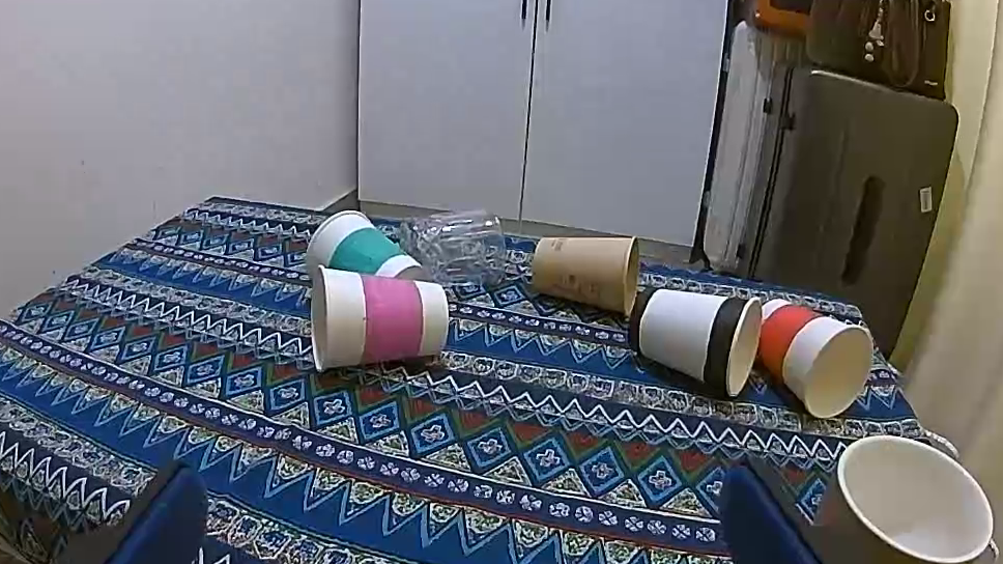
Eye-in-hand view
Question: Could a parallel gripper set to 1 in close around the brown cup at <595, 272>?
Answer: no

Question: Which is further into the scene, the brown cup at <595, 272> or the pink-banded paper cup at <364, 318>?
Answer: brown cup

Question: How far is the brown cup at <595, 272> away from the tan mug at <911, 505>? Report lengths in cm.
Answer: 32.6

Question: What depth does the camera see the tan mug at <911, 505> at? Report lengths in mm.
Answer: 271

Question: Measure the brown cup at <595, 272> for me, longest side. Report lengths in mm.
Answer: 93

